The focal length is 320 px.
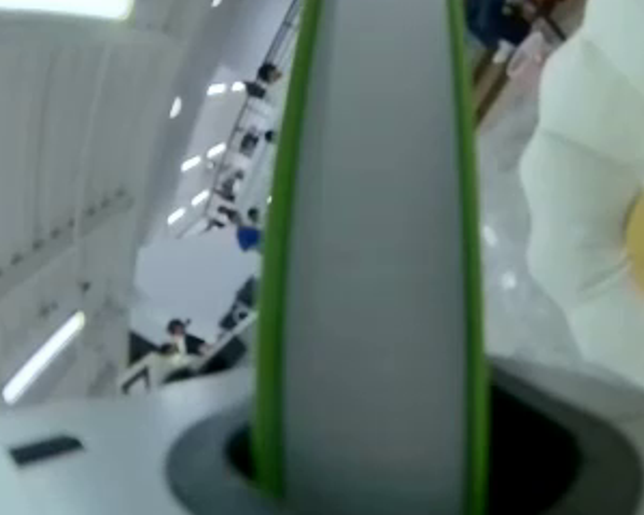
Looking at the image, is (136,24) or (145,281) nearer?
(136,24)

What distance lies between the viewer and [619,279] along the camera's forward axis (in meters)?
0.42

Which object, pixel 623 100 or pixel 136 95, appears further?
pixel 136 95

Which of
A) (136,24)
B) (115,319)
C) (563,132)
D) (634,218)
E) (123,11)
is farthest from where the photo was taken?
(115,319)

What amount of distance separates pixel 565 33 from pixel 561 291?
175.4 centimetres

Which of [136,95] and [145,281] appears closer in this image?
[136,95]

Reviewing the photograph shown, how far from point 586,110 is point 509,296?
0.76 m

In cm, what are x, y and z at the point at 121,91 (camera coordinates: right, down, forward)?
(-181.7, -134.0, 246.4)

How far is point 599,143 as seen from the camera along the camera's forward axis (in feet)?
1.51

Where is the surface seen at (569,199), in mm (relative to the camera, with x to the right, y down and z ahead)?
(496, -104, 516)

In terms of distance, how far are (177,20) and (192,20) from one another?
0.14m

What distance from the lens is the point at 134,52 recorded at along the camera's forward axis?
2277 mm

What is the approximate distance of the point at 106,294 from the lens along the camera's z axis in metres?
4.18

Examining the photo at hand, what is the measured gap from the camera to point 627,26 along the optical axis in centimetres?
28.7

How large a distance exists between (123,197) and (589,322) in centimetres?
403.1

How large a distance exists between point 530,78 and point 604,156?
106.5 centimetres

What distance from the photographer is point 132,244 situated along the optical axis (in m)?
3.83

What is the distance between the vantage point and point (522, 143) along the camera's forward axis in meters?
1.32

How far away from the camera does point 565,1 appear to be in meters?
1.27

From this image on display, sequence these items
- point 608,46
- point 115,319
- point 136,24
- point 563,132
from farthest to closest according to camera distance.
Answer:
point 115,319, point 136,24, point 563,132, point 608,46

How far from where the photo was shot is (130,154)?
313.1cm

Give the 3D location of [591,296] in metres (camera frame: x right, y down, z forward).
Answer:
(0.483, 0.092, 0.464)

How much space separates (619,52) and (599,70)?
0.06m
